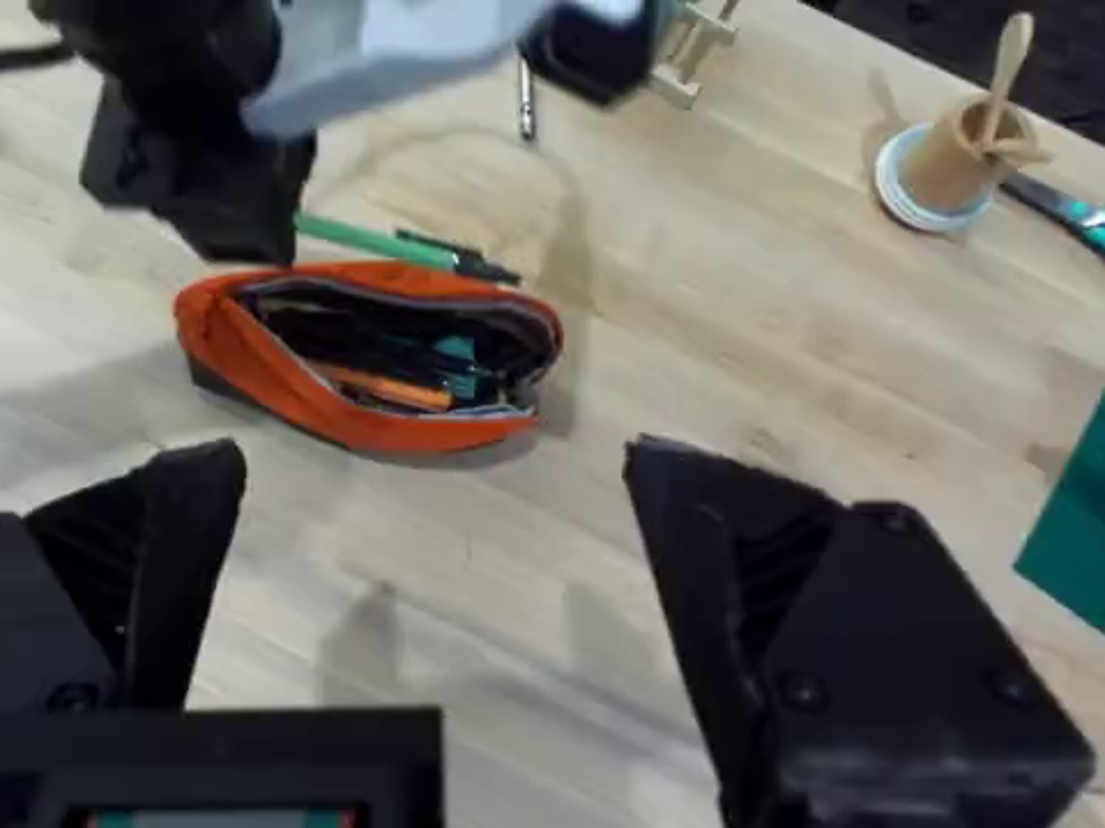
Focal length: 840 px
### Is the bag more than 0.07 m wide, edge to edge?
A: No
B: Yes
B

